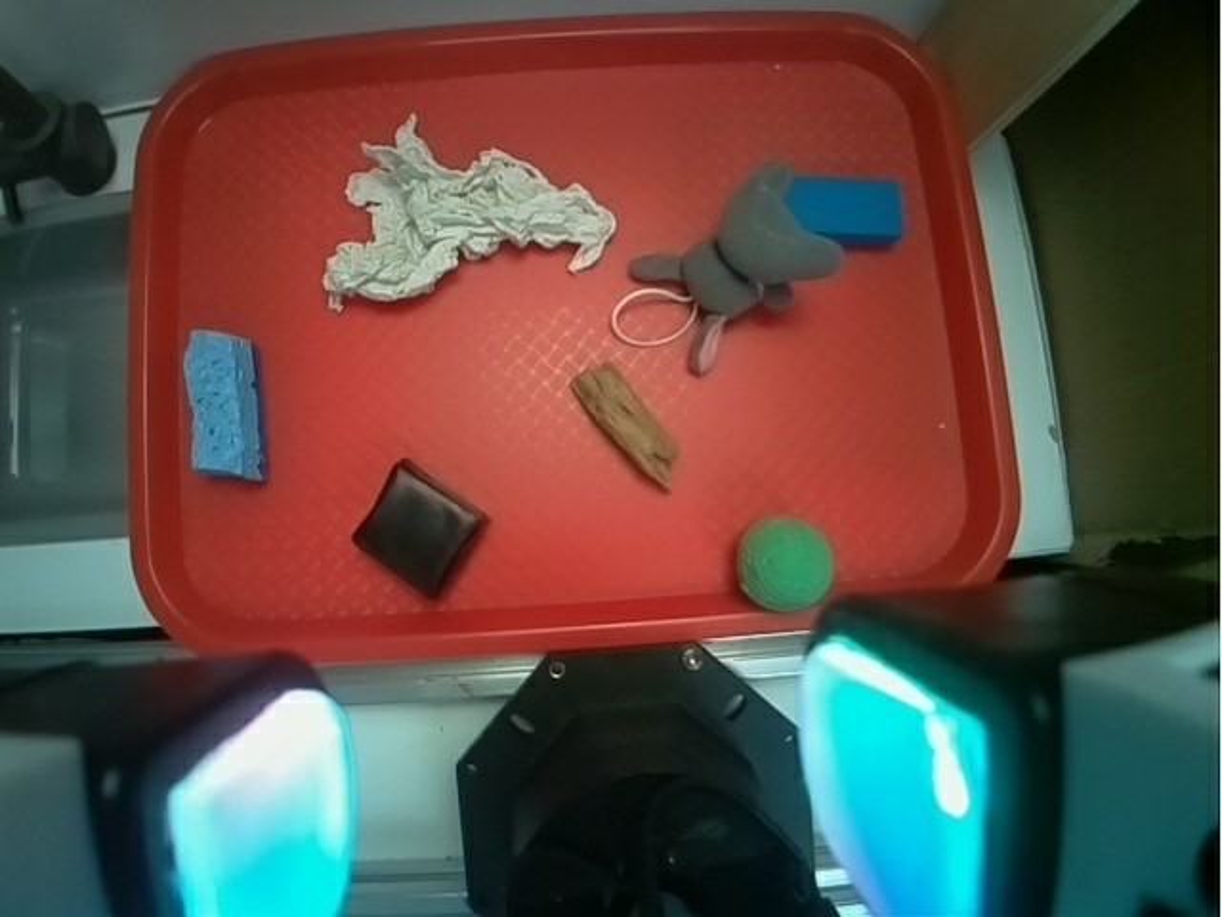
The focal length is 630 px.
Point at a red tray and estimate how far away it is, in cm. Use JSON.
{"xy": [554, 610], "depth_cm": 27.9}
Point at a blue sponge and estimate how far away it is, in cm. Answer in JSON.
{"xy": [226, 404], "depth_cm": 27.2}
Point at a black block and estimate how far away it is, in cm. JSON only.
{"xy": [421, 528], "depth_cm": 26.5}
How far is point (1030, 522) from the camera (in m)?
0.288
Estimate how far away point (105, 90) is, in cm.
29.7
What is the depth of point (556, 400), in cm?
29.0
